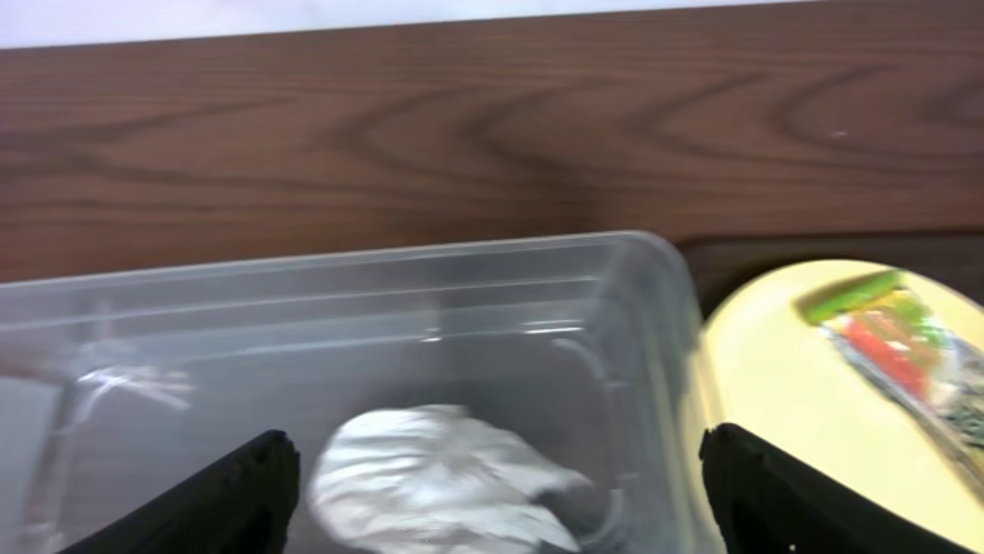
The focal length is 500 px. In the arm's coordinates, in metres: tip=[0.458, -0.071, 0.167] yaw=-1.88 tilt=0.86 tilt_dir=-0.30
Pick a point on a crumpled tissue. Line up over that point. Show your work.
Crumpled tissue: at (438, 477)
Going straight down, the gripper lands at: (496, 474)
Error right in the image ≈ -0.026 m
Error up in the image ≈ -0.002 m
Image right, in the arm's axes = (cos(yaw), sin(yaw)) = (cos(-1.88), sin(-1.88)) = (-0.304, -0.953)
Image up, in the arm's axes = (-sin(yaw), cos(yaw)) = (0.953, -0.304)
Move = error right × image right + error up × image up = -0.026 × (-0.304, -0.953) + (-0.002) × (0.953, -0.304) = (0.006, 0.025) m
Target = tip + move = (0.458, -0.071) + (0.006, 0.025) = (0.464, -0.046) m
Distance to move = √(0.006² + 0.025²) = 0.026 m
Already lined up (within 0.02 m)? 0.026 ≥ 0.02, so no
